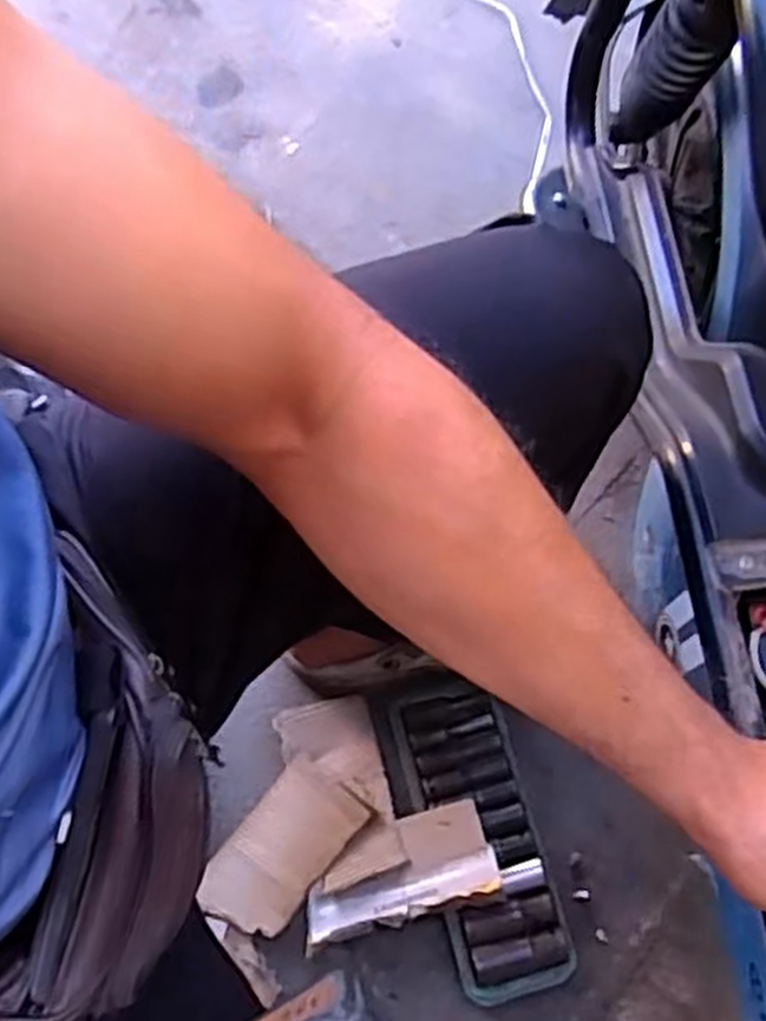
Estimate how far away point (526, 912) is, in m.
0.818
